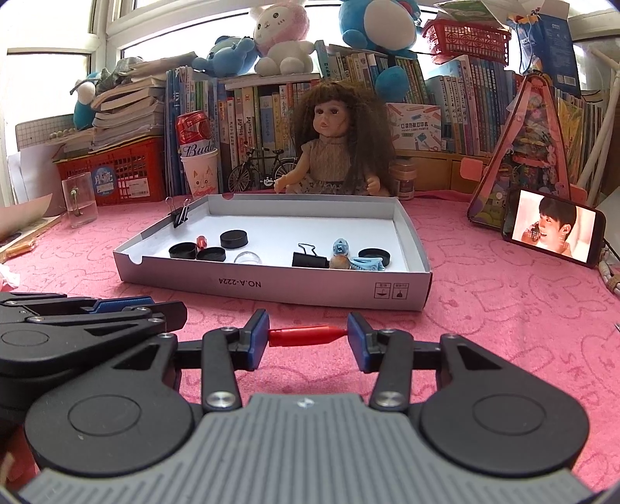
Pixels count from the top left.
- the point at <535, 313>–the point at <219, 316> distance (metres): 0.280
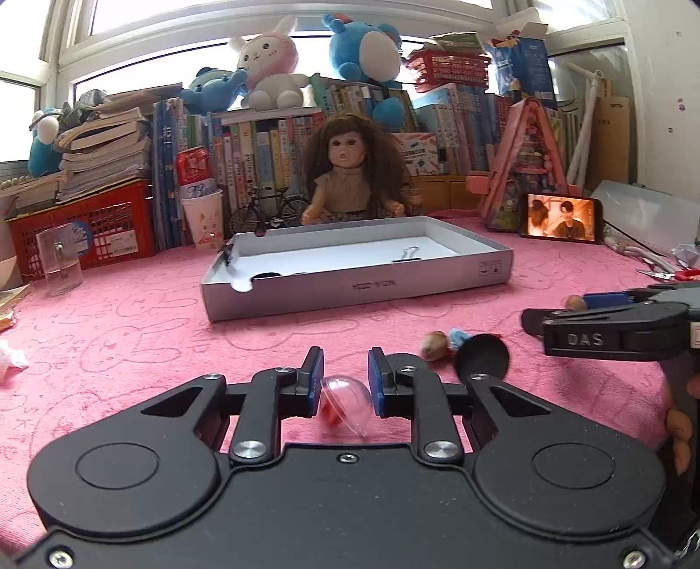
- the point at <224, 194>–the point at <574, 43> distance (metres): 1.063
